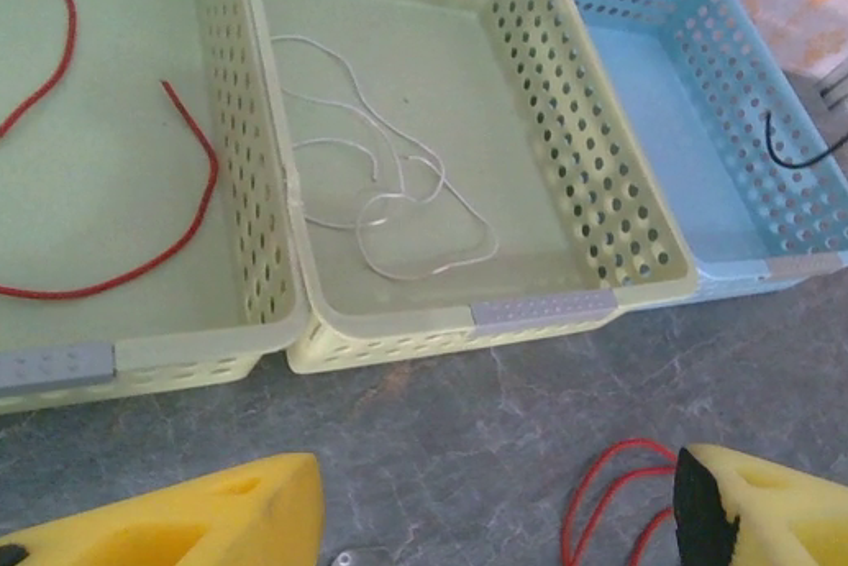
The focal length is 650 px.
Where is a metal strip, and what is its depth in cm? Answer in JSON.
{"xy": [10, 373], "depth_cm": 18.5}
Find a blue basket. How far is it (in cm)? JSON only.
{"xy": [688, 61], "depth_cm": 59.3}
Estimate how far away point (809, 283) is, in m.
0.54
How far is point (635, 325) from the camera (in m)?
0.42
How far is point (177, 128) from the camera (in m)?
0.34
